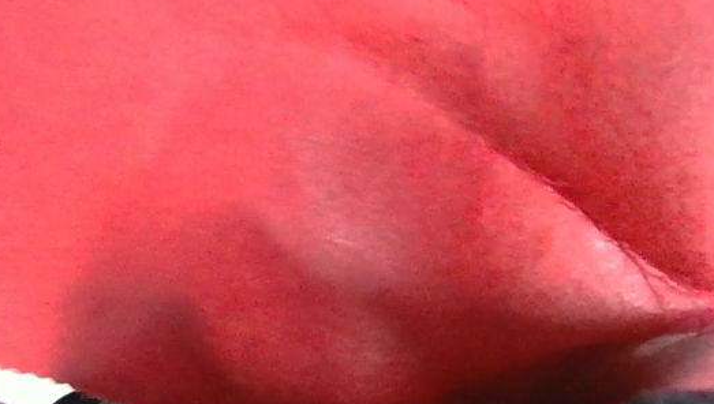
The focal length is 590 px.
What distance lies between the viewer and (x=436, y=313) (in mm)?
92

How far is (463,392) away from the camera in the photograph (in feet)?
0.26

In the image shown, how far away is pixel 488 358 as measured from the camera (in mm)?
90

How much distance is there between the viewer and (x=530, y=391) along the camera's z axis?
0.08 metres

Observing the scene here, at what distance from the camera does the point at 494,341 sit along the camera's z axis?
0.09 metres

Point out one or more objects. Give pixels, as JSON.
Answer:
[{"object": "bulging red bag wall", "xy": [331, 164]}]
